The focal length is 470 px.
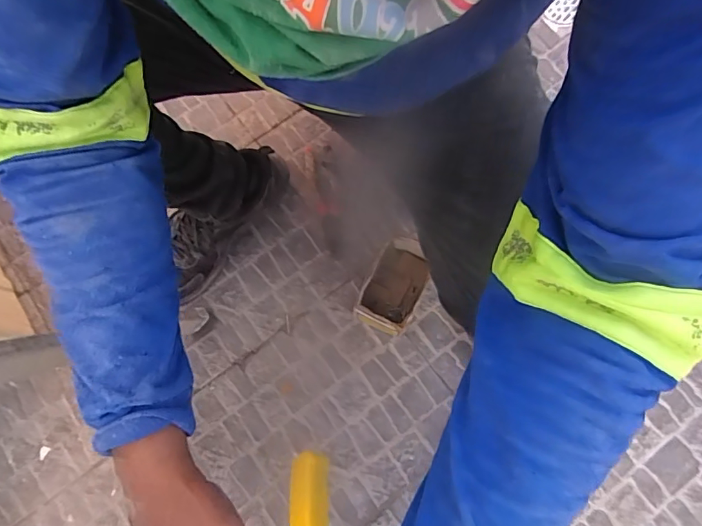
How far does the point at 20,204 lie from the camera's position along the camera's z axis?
0.925ft

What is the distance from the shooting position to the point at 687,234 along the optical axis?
0.683 ft

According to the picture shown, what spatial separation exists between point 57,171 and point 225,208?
37.2 cm

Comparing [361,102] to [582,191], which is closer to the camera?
[582,191]

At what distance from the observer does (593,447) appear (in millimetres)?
222

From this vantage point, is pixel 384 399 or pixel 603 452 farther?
pixel 384 399

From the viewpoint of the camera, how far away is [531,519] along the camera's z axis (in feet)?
0.70

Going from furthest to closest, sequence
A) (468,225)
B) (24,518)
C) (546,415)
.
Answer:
(24,518)
(468,225)
(546,415)

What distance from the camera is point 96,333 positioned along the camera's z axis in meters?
0.28

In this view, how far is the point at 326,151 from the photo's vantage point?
2.651 ft

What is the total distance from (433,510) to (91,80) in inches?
12.12

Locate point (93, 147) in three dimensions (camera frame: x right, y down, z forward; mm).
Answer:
(-166, -74, 301)

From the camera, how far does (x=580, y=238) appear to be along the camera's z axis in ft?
0.75

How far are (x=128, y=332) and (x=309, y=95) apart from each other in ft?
0.71

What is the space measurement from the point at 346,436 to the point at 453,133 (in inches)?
18.64

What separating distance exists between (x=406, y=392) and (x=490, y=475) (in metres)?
0.51

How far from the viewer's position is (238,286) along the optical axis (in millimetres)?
772

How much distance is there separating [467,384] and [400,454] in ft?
1.58

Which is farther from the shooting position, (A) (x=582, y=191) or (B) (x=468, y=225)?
(B) (x=468, y=225)

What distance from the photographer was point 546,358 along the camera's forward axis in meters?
0.24

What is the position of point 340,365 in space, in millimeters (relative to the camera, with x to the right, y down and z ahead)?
(-16, 162, 741)

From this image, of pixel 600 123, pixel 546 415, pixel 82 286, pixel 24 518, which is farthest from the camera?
pixel 24 518

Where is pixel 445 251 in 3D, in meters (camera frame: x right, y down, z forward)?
(0.096, -0.012, 0.475)
